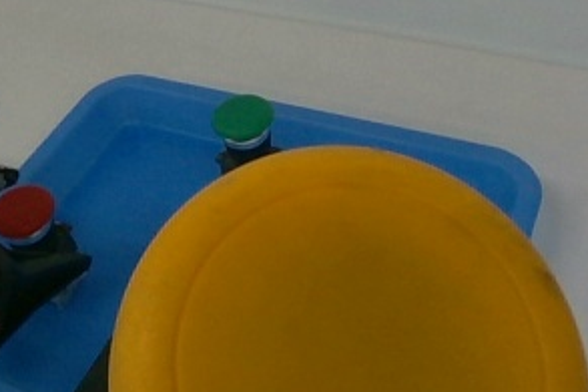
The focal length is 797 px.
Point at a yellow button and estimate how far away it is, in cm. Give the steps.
Pixel: (352, 362)
Edge pixels: (109, 359), (586, 359)
Size in the image = 586 − 109 = 477 px
Actual size ≈ 4.0 cm
Depth = focal length × actual size / size in the image = 797 × 4.0 / 477 = 6.7 cm
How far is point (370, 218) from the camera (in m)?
0.068
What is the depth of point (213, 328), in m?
0.064
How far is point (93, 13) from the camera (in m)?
0.753
